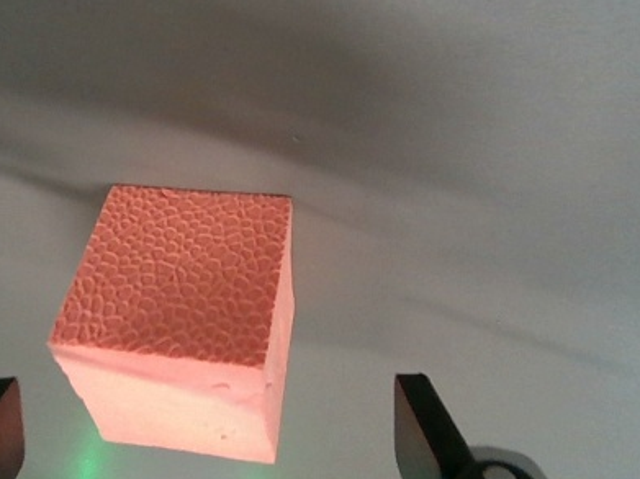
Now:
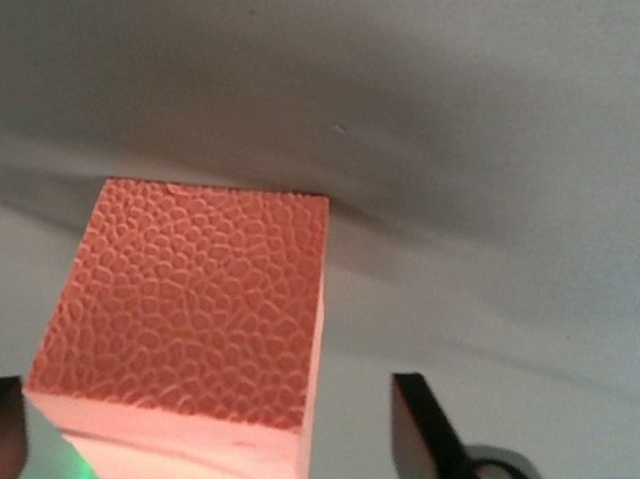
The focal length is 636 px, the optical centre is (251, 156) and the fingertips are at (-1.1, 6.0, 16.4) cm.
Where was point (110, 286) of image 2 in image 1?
[116, 266]
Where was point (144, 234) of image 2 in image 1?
[143, 227]
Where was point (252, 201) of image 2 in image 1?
[230, 201]
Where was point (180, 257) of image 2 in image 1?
[172, 244]
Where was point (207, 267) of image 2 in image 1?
[193, 251]
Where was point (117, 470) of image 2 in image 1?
[119, 427]
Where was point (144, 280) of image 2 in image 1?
[143, 261]
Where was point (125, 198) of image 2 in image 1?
[127, 200]
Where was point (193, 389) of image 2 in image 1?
[180, 339]
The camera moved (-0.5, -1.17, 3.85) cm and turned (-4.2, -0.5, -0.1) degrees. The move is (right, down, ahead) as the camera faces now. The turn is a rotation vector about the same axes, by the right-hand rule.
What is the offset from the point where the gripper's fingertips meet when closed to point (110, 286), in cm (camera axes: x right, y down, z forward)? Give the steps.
In image 1: (116, 266)
Lens distortion: small
With the camera's turn undone = (116, 266) rotated by (4.2, 0.5, 0.1) degrees = (123, 218)
Disparity in y = 218 - 286 = -68 px
Pixels from centre = 218 - 156 = 62 px
Depth = (focal length * move down - pixels from centre * move ahead) / disparity = (636 * (-1.17) - 62 * 3.85) / (-68) = (-744.12 - 238.7) / (-68) = -982.82 / (-68) = 14.5 cm
Right of the camera = (x - centre x) * depth / focal length = (110 - 251) * 14.5 / 636 = -3.2 cm
Down from the camera = (y - centre y) * depth / focal length = (286 - 156) * 14.5 / 636 = 3.0 cm
From the fingertips = (right, down, depth) - fingertips = (-3.2, 3.0, 14.5) - (-1.1, 6.0, 16.4) = (-2.1, -3.0, -1.9) cm
Would the fingertips close on that exact spot? no
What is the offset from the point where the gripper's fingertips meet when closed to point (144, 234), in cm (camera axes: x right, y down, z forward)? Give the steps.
In image 1: (143, 227)
Lens distortion: small
With the camera's turn undone = (143, 227) rotated by (4.2, 0.5, 0.1) degrees = (149, 180)
Disparity in y = 180 - 234 = -54 px
Pixels from centre = 180 - 156 = 24 px
Depth = (focal length * move down - pixels from centre * move ahead) / disparity = (636 * (-1.17) - 24 * 3.85) / (-54) = (-744.12 - 92.4) / (-54) = -836.52 / (-54) = 15.5 cm
Right of the camera = (x - centre x) * depth / focal length = (144 - 251) * 15.5 / 636 = -2.6 cm
Down from the camera = (y - centre y) * depth / focal length = (234 - 156) * 15.5 / 636 = 1.9 cm
From the fingertips = (right, down, depth) - fingertips = (-2.6, 1.9, 15.5) - (-1.1, 6.0, 16.4) = (-1.5, -4.1, -0.9) cm
Would the fingertips close on that exact spot? no
